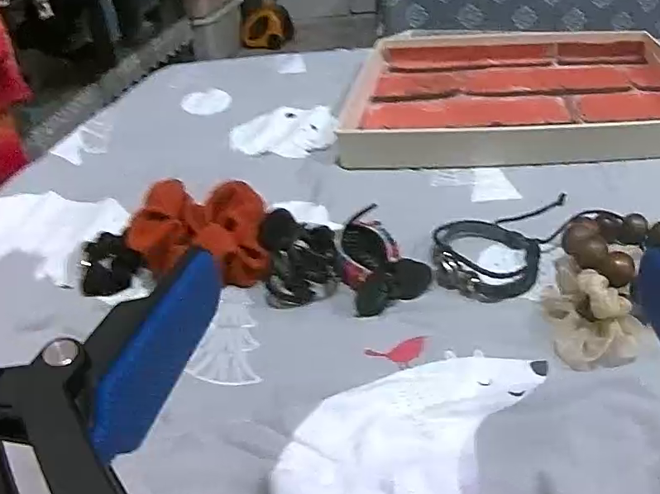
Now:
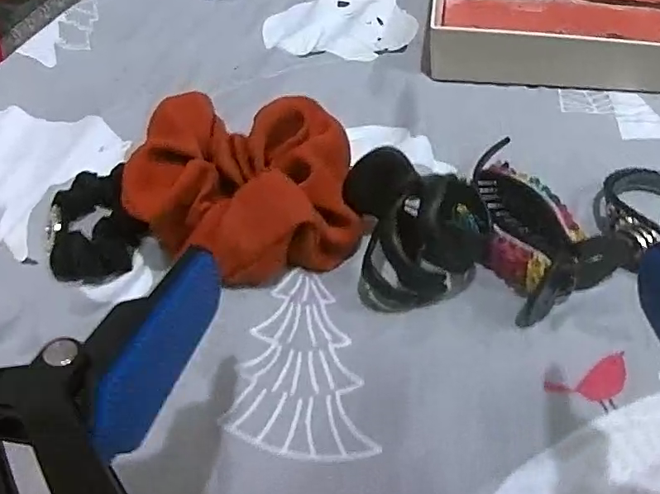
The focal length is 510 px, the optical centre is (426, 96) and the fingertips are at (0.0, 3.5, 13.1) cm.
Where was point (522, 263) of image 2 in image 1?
[356, 276]
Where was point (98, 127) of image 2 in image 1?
[113, 206]
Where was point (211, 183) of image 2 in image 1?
[181, 233]
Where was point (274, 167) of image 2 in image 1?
[216, 222]
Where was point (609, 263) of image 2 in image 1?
[422, 280]
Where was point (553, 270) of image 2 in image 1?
[372, 279]
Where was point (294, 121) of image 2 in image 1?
[231, 196]
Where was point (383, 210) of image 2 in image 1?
[281, 247]
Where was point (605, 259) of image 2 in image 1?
[415, 276]
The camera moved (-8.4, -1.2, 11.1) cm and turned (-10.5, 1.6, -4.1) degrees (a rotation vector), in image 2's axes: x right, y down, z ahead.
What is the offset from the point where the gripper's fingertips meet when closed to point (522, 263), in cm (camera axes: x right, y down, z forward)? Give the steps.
Same point in image 1: (356, 276)
Lens distortion: small
With the camera's turn undone = (356, 276) rotated by (10.5, -1.6, 4.1) degrees = (336, 171)
Shift in x = 336 - 522 = -186 px
Pixels from centre = 336 - 426 = -90 px
Depth = (focal length × move right - pixels from centre × move ahead) / shift = (510 × (-8.4) - (-90) × 11.1) / (-186) = (-4284 - (-999)) / (-186) = -3285 / (-186) = 17.7 cm
Right of the camera ≈ 3.5 cm
Down from the camera ≈ 6.1 cm
From the fingertips = (right, down, depth) - fingertips = (3.5, 6.1, 17.7) - (0.0, 3.5, 13.1) = (3.5, 2.6, 4.6) cm
Would the fingertips close on that exact spot? no
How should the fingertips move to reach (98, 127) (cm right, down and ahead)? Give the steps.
Same point in image 1: (113, 206)
Lens distortion: too large to triangulate
Estimated depth ≈ 24.9 cm
Right of the camera ≈ -18.8 cm
Down from the camera ≈ 1.8 cm
From the fingertips = (right, down, depth) - fingertips = (-18.8, 1.8, 24.9) - (0.0, 3.5, 13.1) = (-18.8, -1.7, 11.8) cm
Would the fingertips close on that exact spot? no
